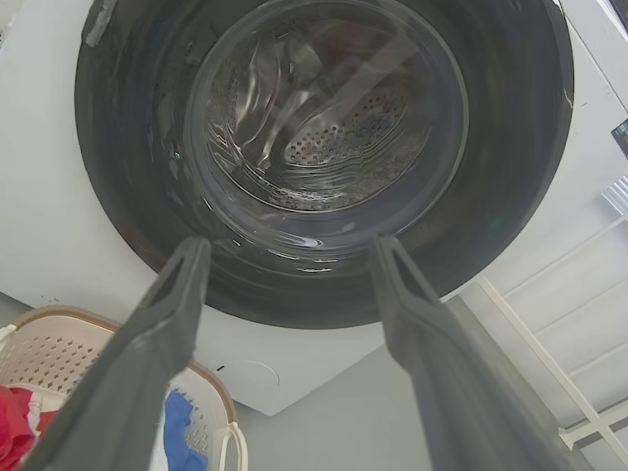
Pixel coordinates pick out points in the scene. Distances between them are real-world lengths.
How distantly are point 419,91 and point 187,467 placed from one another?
50.6 centimetres

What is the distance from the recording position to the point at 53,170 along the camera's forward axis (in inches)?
17.46

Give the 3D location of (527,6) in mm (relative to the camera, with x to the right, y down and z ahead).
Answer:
(190, -204, 349)

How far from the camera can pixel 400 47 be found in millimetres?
405

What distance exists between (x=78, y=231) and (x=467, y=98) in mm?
477

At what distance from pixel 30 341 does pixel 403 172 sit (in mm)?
483

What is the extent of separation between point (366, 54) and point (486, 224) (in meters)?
0.238

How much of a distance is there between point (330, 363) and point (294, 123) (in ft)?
1.307

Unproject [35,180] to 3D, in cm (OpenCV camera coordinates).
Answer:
(-31.9, -6.2, 45.0)

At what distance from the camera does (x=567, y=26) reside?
0.355 m

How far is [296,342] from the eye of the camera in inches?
24.95

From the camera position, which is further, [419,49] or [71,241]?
[71,241]

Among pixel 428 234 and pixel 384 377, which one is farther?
pixel 384 377

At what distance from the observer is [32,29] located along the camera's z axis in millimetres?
358

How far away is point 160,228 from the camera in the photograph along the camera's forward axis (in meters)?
0.465

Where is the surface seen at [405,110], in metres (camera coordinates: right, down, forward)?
(0.103, -0.141, 0.453)

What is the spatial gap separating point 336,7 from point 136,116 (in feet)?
0.733

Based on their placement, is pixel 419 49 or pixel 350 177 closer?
pixel 419 49

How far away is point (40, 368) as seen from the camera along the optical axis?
1.607ft

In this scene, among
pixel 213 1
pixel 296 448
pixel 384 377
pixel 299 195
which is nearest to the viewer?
pixel 213 1

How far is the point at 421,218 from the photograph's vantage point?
500mm

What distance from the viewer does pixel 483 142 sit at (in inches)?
17.07

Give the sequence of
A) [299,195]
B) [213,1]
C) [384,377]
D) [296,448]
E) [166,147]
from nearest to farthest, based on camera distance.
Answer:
[213,1] → [166,147] → [299,195] → [296,448] → [384,377]
